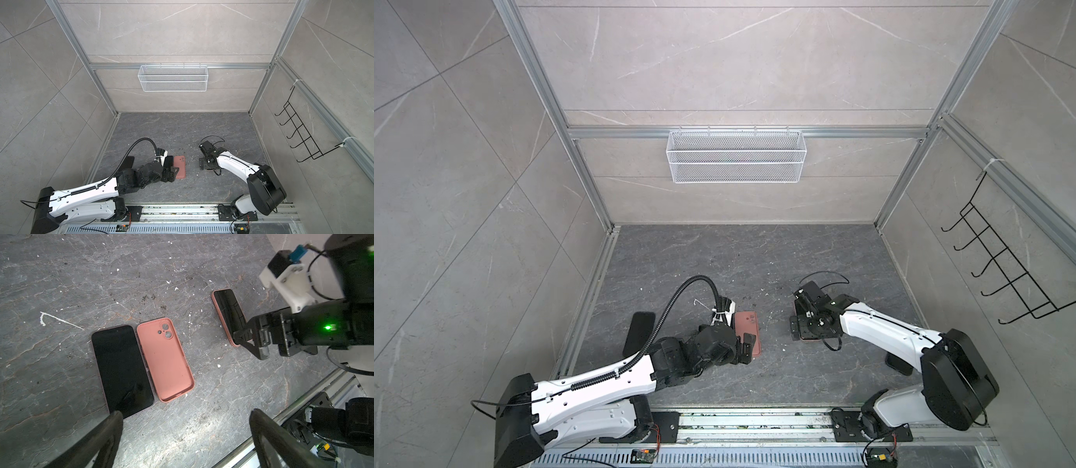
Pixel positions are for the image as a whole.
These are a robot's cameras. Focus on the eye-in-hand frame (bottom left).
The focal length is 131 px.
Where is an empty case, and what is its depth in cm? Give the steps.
Location: (164, 359)
Edge pixels: (152, 320), (178, 396)
Span in the image = √((178 - 152)² + (396 - 320)²) = 80 px
True span ≈ 15.5 cm
Depth = focal length · true span / span in the image = 131 · 15.5 / 80 = 25.4 cm
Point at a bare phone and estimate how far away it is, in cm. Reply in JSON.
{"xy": [122, 372], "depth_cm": 23.0}
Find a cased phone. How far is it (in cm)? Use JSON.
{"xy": [226, 311], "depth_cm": 34.3}
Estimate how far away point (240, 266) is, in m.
0.439
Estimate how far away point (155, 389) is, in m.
0.245
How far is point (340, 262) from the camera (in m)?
0.122
